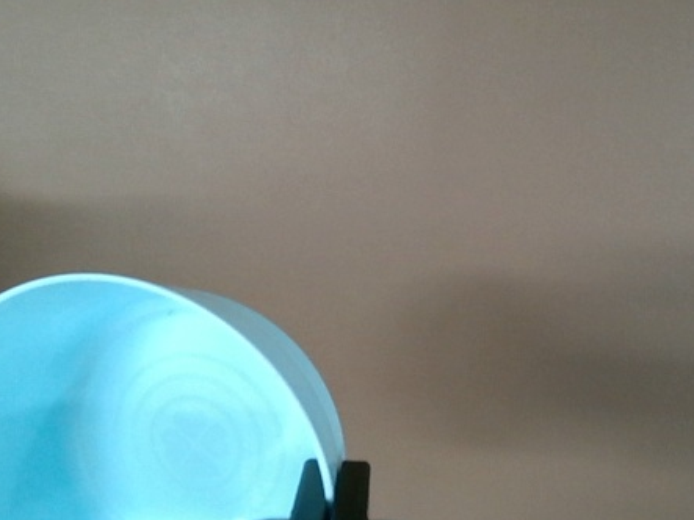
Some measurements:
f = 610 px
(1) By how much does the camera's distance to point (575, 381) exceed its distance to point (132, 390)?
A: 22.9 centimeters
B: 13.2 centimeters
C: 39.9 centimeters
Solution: A
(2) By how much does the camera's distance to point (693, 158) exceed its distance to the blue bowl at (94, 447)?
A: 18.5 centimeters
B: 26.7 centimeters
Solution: A
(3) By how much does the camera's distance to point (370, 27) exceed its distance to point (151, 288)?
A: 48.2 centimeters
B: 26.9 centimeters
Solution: B
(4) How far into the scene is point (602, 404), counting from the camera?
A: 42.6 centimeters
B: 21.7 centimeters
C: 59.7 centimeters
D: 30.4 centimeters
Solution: A
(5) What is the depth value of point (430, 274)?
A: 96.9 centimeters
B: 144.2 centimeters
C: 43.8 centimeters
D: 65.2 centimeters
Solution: C
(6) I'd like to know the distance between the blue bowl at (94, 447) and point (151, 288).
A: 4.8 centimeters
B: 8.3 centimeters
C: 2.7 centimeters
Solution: B
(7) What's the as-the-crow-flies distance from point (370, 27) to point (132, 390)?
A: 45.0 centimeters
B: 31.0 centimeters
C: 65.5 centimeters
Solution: B
